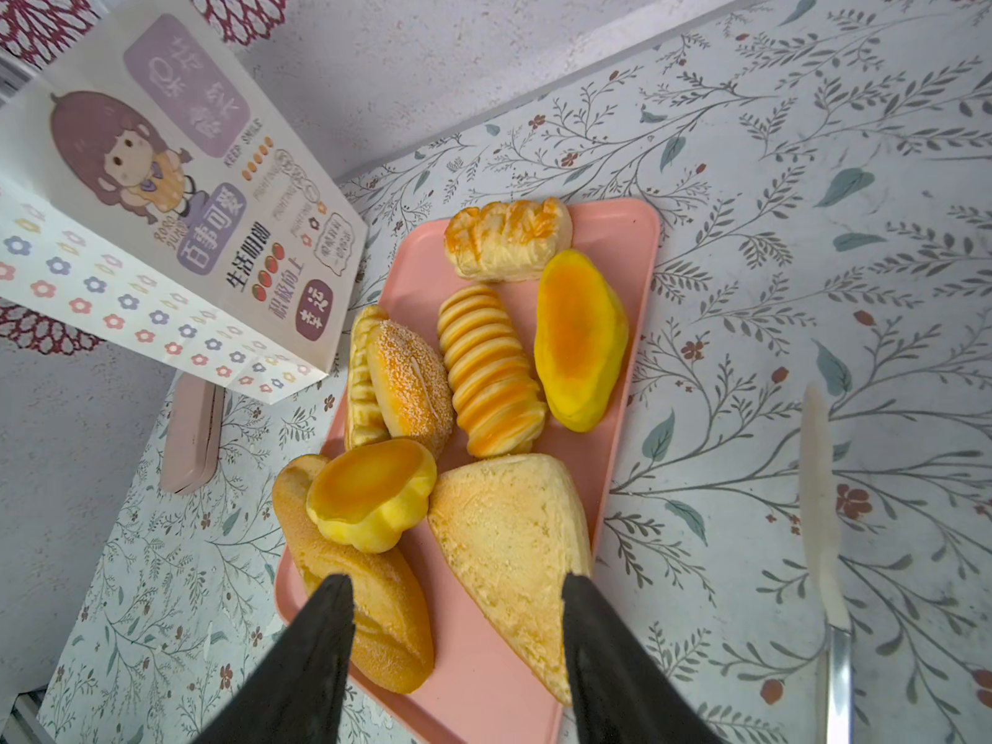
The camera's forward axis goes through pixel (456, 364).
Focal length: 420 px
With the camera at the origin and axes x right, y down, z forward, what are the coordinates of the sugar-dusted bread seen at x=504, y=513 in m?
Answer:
(0.029, 0.085, 0.250)
